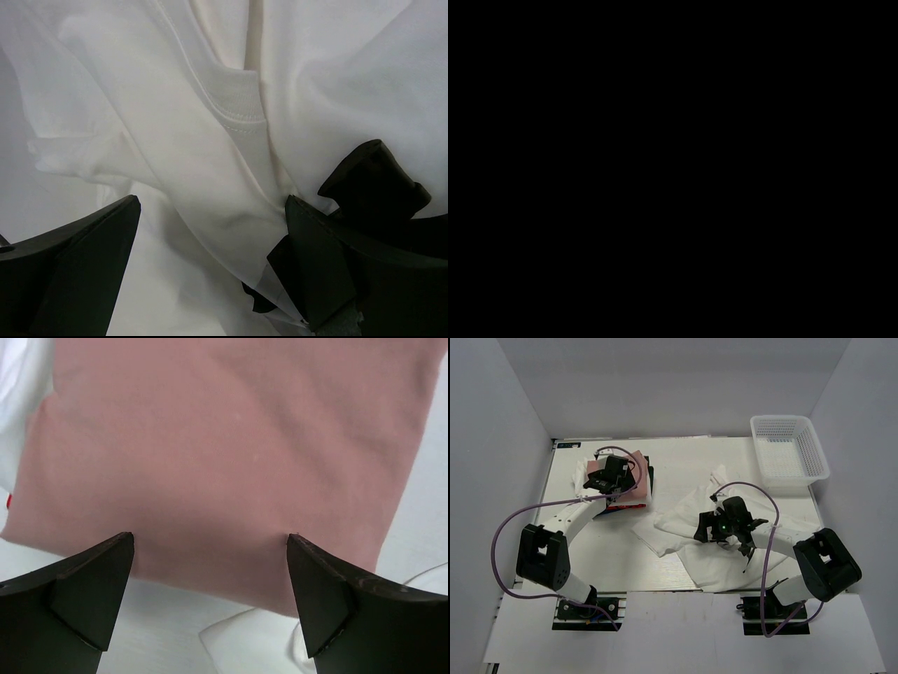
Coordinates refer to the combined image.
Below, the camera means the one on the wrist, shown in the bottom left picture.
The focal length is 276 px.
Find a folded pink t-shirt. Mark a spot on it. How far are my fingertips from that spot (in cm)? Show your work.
Where the fingertips would meet: pixel (208, 539), depth ≈ 14.9 cm
Folded pink t-shirt: pixel (231, 442), depth ≈ 16.1 cm
Forward = object depth − fingertip depth = 16.1 − 14.9 = 1.2 cm
Right of the fingertips ≈ 1.3 cm
Down from the fingertips ≈ -5.5 cm
Total distance = √(forward² + right² + down²) = √(1.2² + 1.3² + (-5.5)²) = 5.8 cm
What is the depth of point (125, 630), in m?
0.268
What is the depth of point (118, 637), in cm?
26.8
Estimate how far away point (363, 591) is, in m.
0.072
